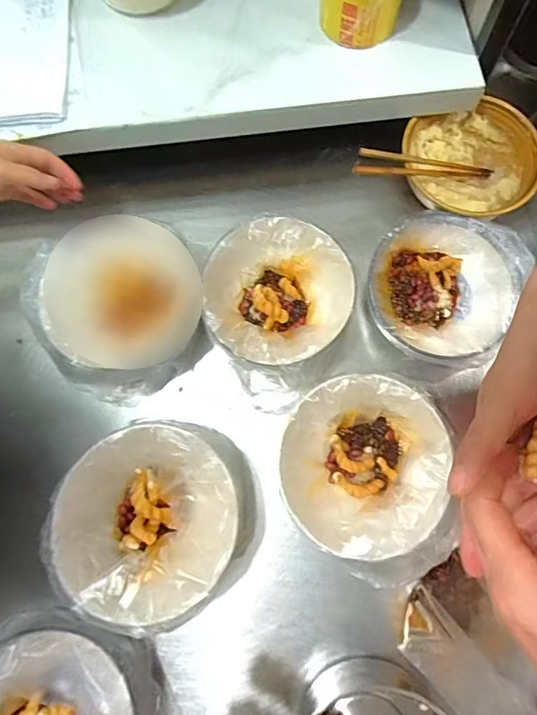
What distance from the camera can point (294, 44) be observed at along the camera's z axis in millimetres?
563

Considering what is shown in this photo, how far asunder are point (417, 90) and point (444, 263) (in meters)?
0.216

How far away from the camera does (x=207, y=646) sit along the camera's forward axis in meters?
0.555

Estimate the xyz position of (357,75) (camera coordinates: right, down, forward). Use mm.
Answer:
(109, -349, 549)

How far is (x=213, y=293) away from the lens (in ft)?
1.936

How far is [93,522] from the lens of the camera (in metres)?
0.522

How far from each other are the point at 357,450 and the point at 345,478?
1.24 inches

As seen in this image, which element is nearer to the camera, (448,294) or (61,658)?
(61,658)

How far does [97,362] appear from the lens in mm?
533

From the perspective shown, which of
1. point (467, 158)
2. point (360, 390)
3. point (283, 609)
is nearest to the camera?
point (360, 390)

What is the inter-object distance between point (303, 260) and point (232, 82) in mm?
230

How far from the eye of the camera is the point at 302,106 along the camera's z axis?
21.75 inches

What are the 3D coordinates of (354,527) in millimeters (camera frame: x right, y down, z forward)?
(85, 162, 478)

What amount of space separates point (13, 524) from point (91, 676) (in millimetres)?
297

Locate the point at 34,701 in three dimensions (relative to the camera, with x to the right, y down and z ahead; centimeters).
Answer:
(-22.0, 32.6, 52.1)

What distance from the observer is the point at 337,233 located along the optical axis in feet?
2.300

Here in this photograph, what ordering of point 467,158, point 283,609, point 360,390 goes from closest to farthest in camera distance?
point 360,390 < point 283,609 < point 467,158

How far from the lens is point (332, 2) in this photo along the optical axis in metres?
0.510

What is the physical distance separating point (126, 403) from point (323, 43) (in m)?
0.508

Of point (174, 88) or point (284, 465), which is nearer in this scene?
point (284, 465)

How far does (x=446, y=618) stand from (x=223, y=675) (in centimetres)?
24.1

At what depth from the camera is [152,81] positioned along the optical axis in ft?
1.907
